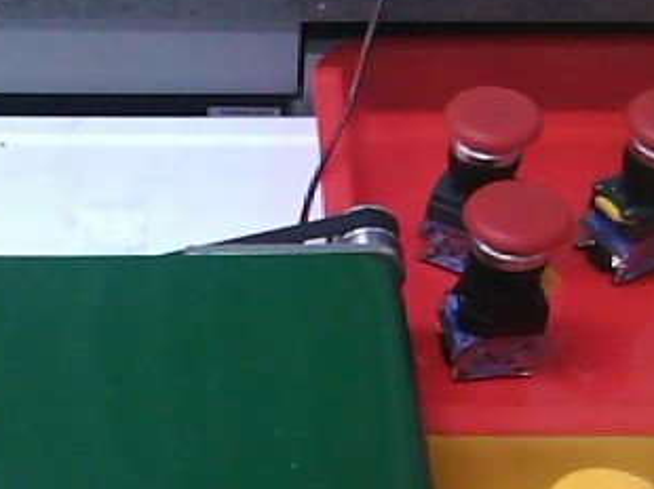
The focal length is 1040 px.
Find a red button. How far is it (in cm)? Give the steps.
Position in the image: (494, 119)
Endpoints: (448, 121), (541, 121)
Span in the image = 541 − 448 = 93 px
Physical span ≈ 3.6 cm
Distance from the camera = focal length × physical span / span in the image = 1040 × 3.6 / 93 = 40.3 cm
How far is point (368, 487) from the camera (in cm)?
30.9
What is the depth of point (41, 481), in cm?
31.3
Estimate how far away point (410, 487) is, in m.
0.308
